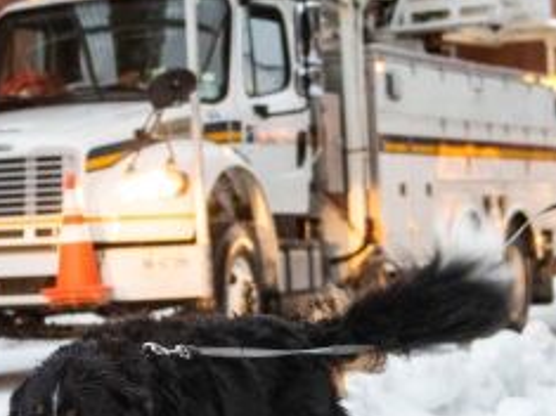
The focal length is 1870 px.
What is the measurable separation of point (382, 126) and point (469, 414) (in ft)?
19.3

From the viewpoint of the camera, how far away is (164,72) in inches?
455

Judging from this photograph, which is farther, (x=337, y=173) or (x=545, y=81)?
(x=545, y=81)

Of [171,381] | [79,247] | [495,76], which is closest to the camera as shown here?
[171,381]

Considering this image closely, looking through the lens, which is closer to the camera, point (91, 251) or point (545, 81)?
point (91, 251)

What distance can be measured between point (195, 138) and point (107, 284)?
1068 millimetres

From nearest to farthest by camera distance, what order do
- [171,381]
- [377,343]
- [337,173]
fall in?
[171,381], [377,343], [337,173]

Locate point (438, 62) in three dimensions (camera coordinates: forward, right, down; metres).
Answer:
(15.86, 1.34, -1.22)

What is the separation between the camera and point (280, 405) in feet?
16.7

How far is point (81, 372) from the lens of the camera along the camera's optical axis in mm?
4342

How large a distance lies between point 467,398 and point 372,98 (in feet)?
18.9

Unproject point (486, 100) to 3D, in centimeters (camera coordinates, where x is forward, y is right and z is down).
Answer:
(1686, 183, -95)

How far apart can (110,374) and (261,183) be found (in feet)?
28.4

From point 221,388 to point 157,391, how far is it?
31 centimetres

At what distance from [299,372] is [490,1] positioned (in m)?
12.5

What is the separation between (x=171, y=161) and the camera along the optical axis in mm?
11716

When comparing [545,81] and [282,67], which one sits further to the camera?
[545,81]

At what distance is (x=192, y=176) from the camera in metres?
11.7

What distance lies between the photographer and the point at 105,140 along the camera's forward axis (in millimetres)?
11714

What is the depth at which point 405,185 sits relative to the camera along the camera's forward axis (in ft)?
48.7

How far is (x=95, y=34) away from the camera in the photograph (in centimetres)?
1271

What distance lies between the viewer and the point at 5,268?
11890mm

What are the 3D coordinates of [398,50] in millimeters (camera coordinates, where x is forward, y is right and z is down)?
(15061, 953, -1251)
